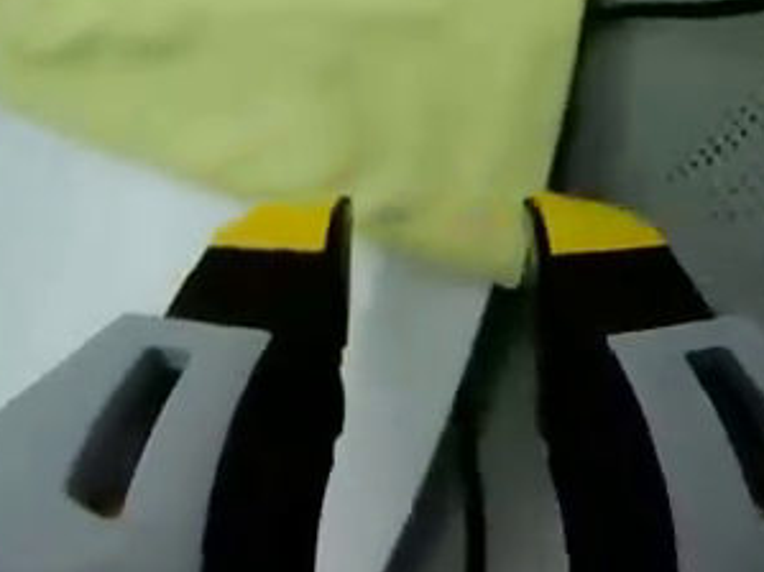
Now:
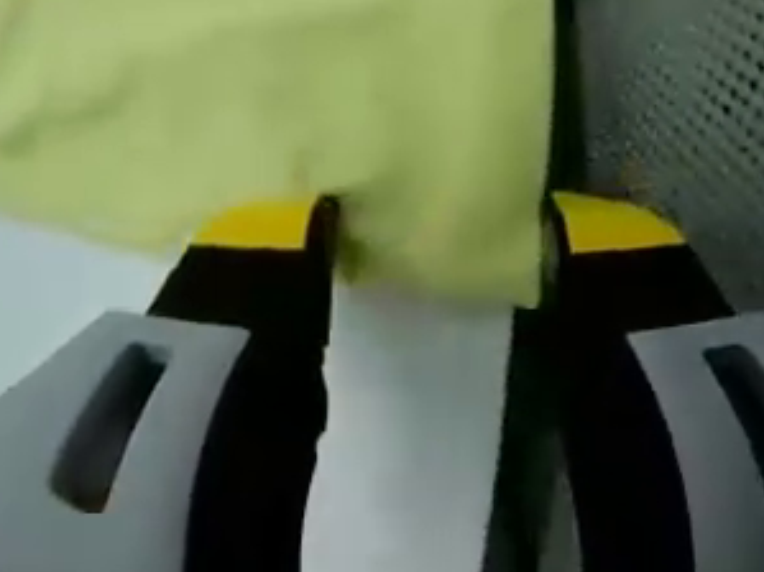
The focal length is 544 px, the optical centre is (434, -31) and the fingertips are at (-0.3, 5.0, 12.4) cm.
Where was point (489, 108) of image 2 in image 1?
[509, 125]
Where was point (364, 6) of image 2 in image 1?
[416, 16]
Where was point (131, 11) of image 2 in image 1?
out of view
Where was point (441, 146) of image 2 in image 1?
[463, 149]
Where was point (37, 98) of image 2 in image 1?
[91, 25]
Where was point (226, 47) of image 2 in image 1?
[287, 22]
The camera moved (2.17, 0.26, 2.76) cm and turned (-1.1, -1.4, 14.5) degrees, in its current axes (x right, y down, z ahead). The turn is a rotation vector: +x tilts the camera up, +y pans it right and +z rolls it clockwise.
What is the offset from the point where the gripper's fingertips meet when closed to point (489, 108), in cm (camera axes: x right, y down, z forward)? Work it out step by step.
Same point in image 1: (509, 125)
Lens distortion: small
With the camera's turn undone = (509, 125) rotated by (1.1, 1.4, -14.5) degrees = (557, 89)
Shift in x = 557 − 489 = 68 px
Pixels from centre = 557 − 434 = 123 px
Depth = (focal length × move right − pixels from centre × move ahead) ÷ shift = (544 × 2.17 − 123 × 2.76) ÷ 68 = (1180.48 − 339.48) ÷ 68 = 841 ÷ 68 = 12.4 cm
Right of the camera = (x − centre x) × depth ÷ focal length = (489 − 434) × 12.4 ÷ 544 = 1.3 cm
Down from the camera = (y − centre y) × depth ÷ focal length = (108 − (-31)) × 12.4 ÷ 544 = 3.2 cm
Offset = (right, down, depth) − fingertips = (1.3, 3.2, 12.4) − (-0.3, 5.0, 12.4) = (1.6, -1.8, 0.0) cm
Between the fingers? maybe
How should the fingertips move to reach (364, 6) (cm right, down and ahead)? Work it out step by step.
Same point in image 1: (416, 16)
Lens distortion: small
With the camera's turn undone = (416, 16) rotated by (1.1, 1.4, -14.5) degrees = (440, 7)
Shift in x = 440 − 364 = 76 px
Pixels from centre = 440 − 434 = 6 px
Depth = (focal length × move right − pixels from centre × move ahead) ÷ shift = (544 × 2.17 − 6 × 2.76) ÷ 76 = (1180.48 − 16.56) ÷ 76 = 1163.92 ÷ 76 = 15.3 cm
Right of the camera = (x − centre x) × depth ÷ focal length = (364 − 434) × 15.3 ÷ 544 = -2.0 cm
Down from the camera = (y − centre y) × depth ÷ focal length = (6 − (-31)) × 15.3 ÷ 544 = 1.0 cm
Offset = (right, down, depth) − fingertips = (-2.0, 1.0, 15.3) − (-0.3, 5.0, 12.4) = (-1.7, -4.0, 2.9) cm
Between the fingers? no
